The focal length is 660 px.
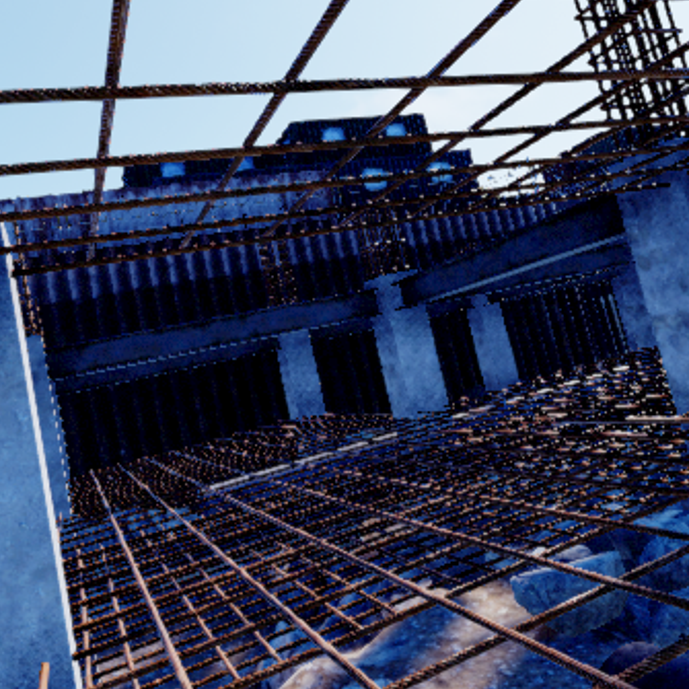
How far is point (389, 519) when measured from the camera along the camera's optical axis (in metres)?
3.97

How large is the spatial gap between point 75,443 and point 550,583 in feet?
41.8

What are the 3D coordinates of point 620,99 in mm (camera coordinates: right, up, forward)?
(2203, 1977, 5035)

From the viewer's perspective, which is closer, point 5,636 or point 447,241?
point 5,636

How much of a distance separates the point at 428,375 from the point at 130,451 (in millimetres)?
10366

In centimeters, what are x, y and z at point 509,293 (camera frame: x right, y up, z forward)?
(382, 129, 1510)

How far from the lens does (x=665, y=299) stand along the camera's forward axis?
5029mm

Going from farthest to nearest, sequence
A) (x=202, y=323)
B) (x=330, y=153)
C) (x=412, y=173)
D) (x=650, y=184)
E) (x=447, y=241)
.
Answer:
1. (x=330, y=153)
2. (x=447, y=241)
3. (x=202, y=323)
4. (x=650, y=184)
5. (x=412, y=173)

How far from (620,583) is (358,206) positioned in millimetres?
1955

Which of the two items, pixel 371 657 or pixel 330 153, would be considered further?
pixel 330 153

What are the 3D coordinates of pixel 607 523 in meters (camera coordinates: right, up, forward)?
(1.16, -0.76, 2.97)

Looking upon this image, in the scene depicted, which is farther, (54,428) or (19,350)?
(54,428)

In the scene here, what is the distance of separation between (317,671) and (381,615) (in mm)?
1923

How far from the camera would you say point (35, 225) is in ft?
61.9

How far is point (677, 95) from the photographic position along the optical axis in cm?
265

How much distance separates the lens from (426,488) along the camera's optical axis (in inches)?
176

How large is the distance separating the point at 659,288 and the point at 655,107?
2611mm

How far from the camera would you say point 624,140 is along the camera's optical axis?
3728cm

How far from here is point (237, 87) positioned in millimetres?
1596

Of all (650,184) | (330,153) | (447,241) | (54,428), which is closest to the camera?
(650,184)

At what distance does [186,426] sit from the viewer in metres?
17.6

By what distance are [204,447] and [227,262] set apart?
25.6ft

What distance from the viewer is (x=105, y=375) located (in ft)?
41.9
